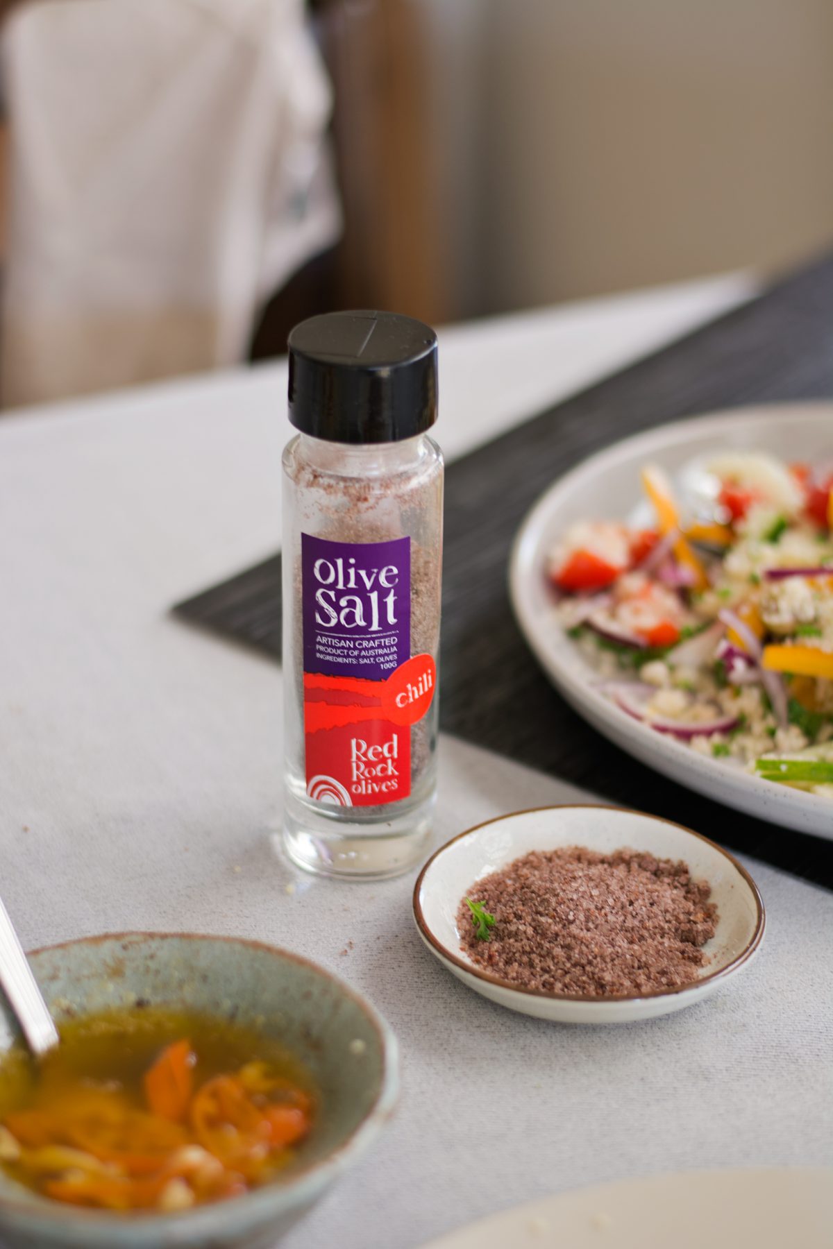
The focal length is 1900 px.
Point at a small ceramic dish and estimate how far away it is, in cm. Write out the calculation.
Position in the image: (598, 838)
Edge pixels: (414, 891), (763, 918)
Span in the image = √((763 − 414)² + (918 − 891)²) = 350 px
True span ≈ 8.4 cm
Distance from the camera = focal length × true span / span in the image = 1900 × 8.4 / 350 = 45.6 cm
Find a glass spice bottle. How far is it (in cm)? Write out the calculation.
Position in the image: (359, 592)
Edge pixels: (359, 877), (364, 312)
Span in the image = √((364 − 359)² + (877 − 312)²) = 565 px
True span ≈ 13.3 cm
Distance from the camera = focal length × true span / span in the image = 1900 × 13.3 / 565 = 44.7 cm
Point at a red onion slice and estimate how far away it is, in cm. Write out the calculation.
Position in the image: (661, 724)
Edge pixels: (606, 692), (729, 732)
Span in the image = √((729 − 606)² + (732 − 692)²) = 129 px
True span ≈ 3.6 cm
Distance from the camera = focal length × true span / span in the image = 1900 × 3.6 / 129 = 53.0 cm
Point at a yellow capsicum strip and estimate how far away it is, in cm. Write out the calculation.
Position in the image: (671, 521)
Edge pixels: (647, 465), (702, 588)
Span in the image = √((702 − 647)² + (588 − 465)²) = 135 px
True span ≈ 4.4 cm
Distance from the camera = focal length × true span / span in the image = 1900 × 4.4 / 135 = 61.9 cm
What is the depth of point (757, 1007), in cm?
44.6
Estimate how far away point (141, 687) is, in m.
0.57
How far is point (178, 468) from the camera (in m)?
0.72
